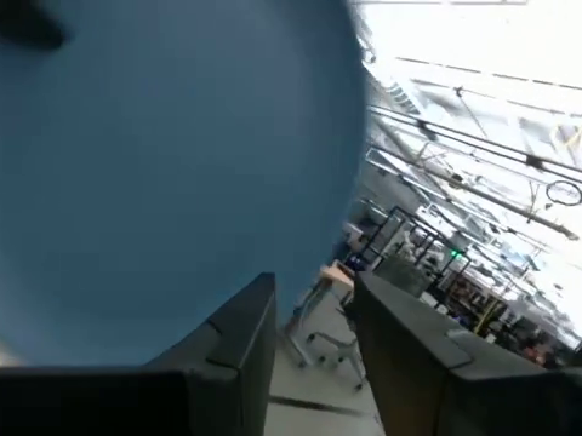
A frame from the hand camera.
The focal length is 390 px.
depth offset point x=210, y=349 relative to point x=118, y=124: -6.4 inches
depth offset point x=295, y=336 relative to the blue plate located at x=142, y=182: 125.9 inches
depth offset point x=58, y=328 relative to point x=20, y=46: -1.8 inches
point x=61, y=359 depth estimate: 7.7 inches
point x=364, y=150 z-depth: 7.8 inches
